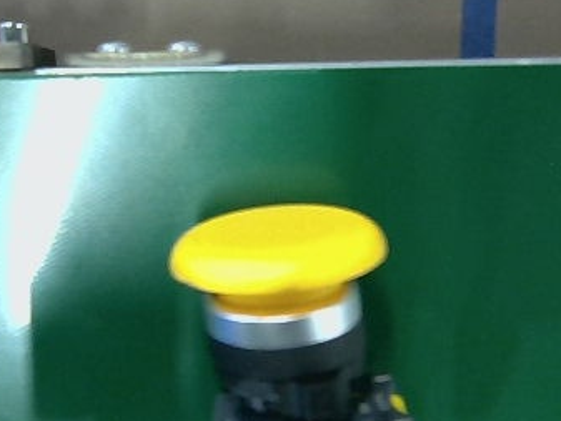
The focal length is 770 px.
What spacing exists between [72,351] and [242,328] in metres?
0.040

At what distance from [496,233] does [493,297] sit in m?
0.014

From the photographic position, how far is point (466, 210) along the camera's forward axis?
0.165 m

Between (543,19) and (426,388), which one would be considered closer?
(426,388)

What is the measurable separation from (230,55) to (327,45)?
0.092ft

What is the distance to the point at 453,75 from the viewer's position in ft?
0.526

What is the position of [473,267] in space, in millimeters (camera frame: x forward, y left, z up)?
(168, -41, -12)

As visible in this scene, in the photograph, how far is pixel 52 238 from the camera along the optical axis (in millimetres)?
160

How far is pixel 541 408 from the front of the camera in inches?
6.85

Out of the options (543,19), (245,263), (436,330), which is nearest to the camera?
(245,263)

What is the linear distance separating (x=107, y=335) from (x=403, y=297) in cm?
6.4

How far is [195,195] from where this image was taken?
0.527 feet

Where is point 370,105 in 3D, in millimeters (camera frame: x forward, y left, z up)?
(160, -18, 22)

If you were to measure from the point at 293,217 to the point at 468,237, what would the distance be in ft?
0.123

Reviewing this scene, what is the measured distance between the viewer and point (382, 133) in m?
0.161

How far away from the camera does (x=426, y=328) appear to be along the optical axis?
169mm

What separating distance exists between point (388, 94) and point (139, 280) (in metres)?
0.065

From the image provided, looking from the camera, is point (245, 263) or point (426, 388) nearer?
point (245, 263)

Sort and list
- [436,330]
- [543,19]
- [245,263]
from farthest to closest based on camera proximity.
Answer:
1. [543,19]
2. [436,330]
3. [245,263]

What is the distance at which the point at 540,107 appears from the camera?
0.163m

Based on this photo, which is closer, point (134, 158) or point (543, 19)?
point (134, 158)

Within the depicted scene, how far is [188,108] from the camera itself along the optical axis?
0.157 m

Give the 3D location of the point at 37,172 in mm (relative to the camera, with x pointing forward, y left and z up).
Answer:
(157, 50, 8)
